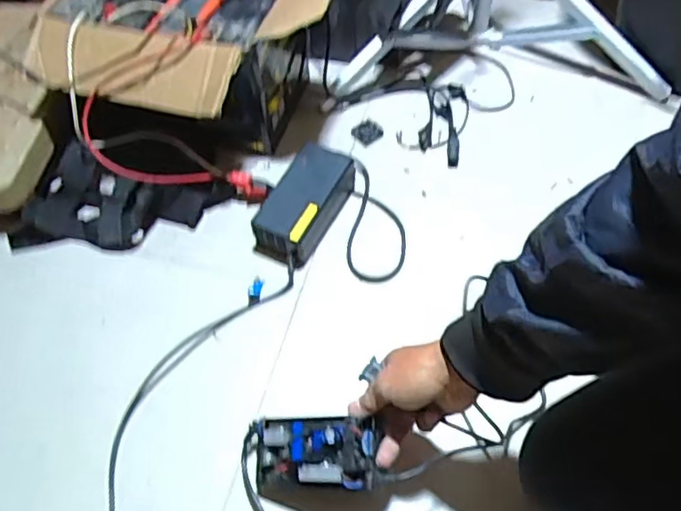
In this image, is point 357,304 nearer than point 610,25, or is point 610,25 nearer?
point 357,304

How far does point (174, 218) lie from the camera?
0.867m

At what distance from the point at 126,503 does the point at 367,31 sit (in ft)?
2.733

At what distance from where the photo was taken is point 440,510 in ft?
2.081

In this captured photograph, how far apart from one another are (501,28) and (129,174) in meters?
0.672

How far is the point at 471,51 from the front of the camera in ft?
3.380

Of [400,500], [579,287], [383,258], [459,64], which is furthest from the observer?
[459,64]

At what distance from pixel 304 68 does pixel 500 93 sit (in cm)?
33.3

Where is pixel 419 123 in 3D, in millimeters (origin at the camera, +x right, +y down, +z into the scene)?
(126, -210, 940)

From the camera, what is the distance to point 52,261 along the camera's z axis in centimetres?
82.6

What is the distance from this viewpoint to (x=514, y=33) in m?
1.008

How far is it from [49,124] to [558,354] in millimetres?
770

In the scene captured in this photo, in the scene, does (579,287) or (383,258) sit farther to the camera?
(383,258)

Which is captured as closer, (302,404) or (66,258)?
(302,404)

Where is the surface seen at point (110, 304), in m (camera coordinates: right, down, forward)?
(-0.310, 0.067, 0.802)

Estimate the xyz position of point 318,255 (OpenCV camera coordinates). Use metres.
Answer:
(-0.030, -0.001, 0.799)

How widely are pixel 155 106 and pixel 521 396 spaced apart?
57.6 cm

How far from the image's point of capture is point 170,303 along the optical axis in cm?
80.4

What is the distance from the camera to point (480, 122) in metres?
0.943

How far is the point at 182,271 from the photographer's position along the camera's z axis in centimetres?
81.8

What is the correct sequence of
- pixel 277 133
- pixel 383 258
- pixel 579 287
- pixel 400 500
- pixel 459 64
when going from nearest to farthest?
pixel 579 287 → pixel 400 500 → pixel 383 258 → pixel 277 133 → pixel 459 64

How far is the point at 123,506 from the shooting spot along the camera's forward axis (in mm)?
640

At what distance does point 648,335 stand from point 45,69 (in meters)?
0.763
